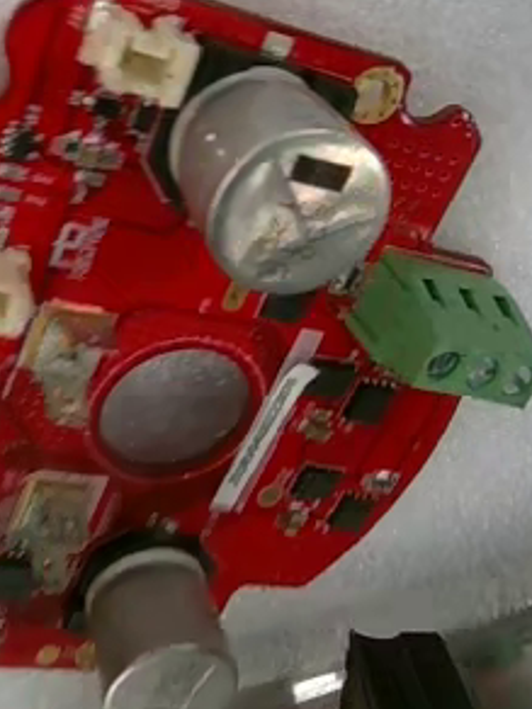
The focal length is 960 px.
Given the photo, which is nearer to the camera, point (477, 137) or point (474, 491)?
point (477, 137)

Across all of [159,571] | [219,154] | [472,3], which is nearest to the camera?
[219,154]

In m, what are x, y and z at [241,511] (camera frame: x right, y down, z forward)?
(-0.003, 0.019, 0.125)

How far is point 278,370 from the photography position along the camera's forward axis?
113mm

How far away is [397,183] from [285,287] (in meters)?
0.025

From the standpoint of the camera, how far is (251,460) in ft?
0.394

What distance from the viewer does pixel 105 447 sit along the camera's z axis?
11.1cm

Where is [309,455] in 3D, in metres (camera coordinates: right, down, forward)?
(0.005, 0.012, 0.123)

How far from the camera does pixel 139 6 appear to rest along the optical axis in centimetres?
8.0

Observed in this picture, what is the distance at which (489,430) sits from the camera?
0.434 feet

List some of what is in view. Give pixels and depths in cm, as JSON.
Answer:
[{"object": "circuit board", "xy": [37, 314], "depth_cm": 9.6}]

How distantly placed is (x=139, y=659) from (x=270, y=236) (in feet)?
0.183

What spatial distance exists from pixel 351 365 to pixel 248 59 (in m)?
0.042

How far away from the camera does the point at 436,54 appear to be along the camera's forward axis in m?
0.101

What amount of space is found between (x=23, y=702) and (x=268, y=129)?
10.1cm

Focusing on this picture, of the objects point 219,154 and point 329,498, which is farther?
point 329,498

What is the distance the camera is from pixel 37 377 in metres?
0.101

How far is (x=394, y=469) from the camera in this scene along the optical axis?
12.9cm
